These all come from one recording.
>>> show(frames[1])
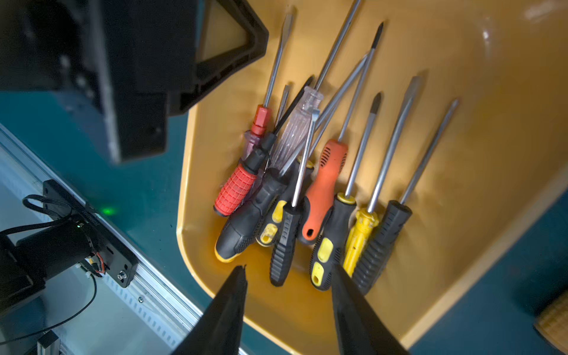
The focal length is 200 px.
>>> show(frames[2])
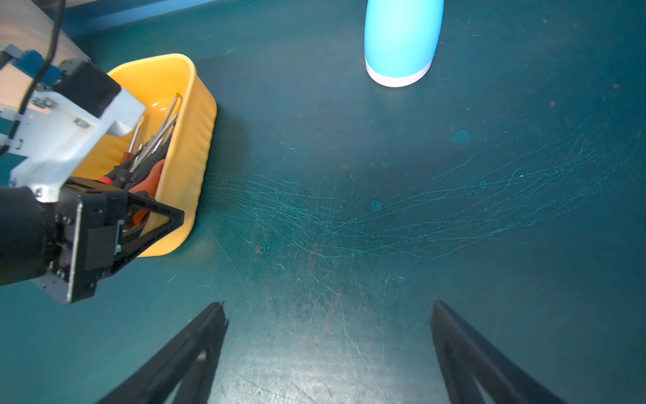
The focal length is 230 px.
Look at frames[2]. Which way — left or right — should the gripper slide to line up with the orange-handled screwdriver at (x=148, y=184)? Left.
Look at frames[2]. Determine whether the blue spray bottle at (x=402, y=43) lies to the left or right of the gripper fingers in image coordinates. Right.
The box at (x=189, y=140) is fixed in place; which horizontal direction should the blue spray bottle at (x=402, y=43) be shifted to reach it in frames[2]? Left.
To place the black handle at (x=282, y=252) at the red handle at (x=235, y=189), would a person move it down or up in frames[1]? Up.
